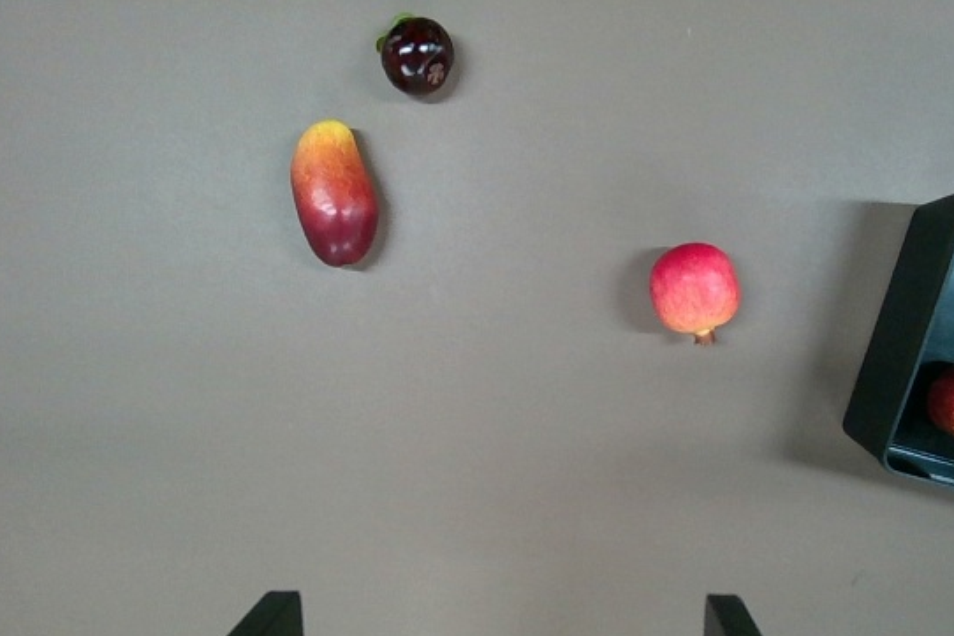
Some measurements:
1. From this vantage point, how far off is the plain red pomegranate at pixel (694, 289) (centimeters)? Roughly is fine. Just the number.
56
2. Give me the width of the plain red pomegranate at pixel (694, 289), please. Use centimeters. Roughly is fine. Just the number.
8
